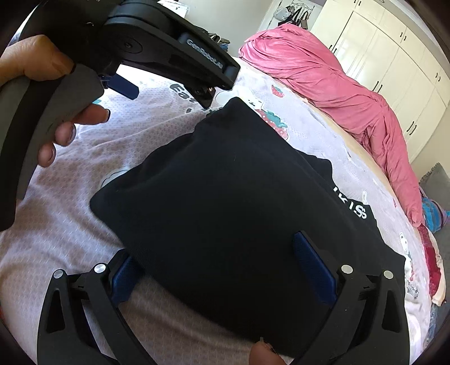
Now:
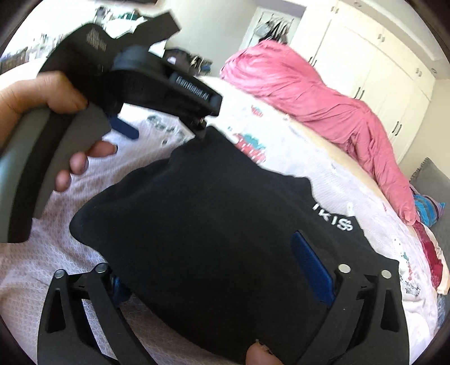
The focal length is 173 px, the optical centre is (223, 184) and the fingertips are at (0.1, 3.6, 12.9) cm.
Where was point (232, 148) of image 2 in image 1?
[260, 121]
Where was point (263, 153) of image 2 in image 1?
[285, 131]
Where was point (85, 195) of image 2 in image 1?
[103, 159]
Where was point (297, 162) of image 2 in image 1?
[316, 145]
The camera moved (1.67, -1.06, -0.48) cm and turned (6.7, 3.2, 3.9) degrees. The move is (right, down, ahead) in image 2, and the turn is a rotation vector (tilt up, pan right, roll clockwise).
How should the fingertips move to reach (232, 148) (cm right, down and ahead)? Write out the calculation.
In image 1: (260, 121)
Lens distortion: too large to triangulate
Estimated depth ≈ 21.0 cm
Right of the camera = (x - centre x) * depth / focal length = (232 - 223) * 21.0 / 173 = 1.1 cm
Down from the camera = (y - centre y) * depth / focal length = (148 - 184) * 21.0 / 173 = -4.4 cm
Offset = (right, down, depth) - fingertips = (1.1, -4.4, 21.0) - (0.1, 3.6, 12.9) = (1.0, -8.0, 8.1) cm
Between the fingers? no
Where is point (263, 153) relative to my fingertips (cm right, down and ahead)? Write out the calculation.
In image 1: (285, 131)
Lens distortion: small
With the camera's turn undone = (285, 131) rotated by (-6.7, -3.2, -3.9) degrees = (270, 150)
Disparity in x = 270 - 263 = 7 px, too small to triangulate
Estimated depth ≈ 30.7 cm
Right of the camera = (x - centre x) * depth / focal length = (263 - 223) * 30.7 / 173 = 7.1 cm
Down from the camera = (y - centre y) * depth / focal length = (153 - 184) * 30.7 / 173 = -5.5 cm
Offset = (right, down, depth) - fingertips = (7.1, -5.5, 30.7) - (0.1, 3.6, 12.9) = (7.0, -9.1, 17.8) cm
Between the fingers? no
